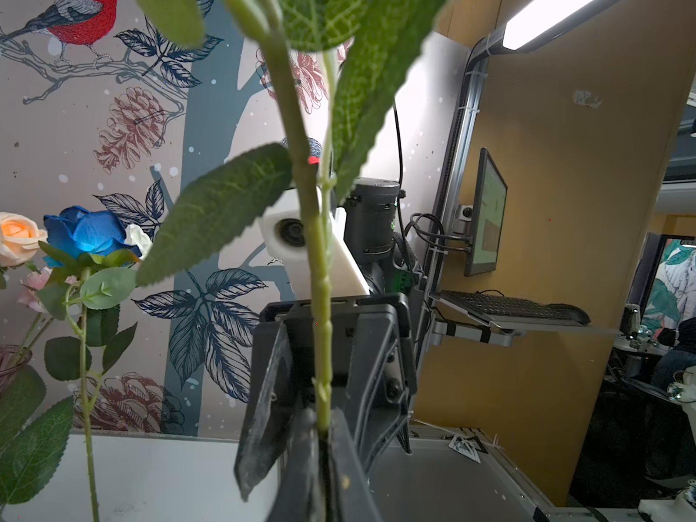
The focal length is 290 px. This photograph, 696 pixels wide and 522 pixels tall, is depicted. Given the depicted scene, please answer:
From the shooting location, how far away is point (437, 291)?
0.763 meters

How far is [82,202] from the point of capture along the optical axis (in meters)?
0.541

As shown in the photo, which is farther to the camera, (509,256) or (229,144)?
(509,256)

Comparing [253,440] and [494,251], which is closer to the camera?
[253,440]

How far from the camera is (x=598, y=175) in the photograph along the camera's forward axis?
93.5cm

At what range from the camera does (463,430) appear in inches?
35.48

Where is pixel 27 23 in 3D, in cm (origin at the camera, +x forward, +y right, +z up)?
(47.7, -59.6, 41.2)

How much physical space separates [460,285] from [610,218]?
0.543 m

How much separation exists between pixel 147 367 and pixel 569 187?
120.9 cm

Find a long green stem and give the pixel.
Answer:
(317, 271)

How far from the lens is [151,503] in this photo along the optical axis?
0.480 metres

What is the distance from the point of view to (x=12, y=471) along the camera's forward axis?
0.524 ft

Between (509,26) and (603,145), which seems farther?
(603,145)

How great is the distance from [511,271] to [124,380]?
105.4 cm

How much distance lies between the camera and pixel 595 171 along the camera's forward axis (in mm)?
929

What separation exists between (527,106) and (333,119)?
3.169 feet

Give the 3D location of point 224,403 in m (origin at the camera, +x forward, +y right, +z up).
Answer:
(0.692, -0.302, -0.322)

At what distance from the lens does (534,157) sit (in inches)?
34.19
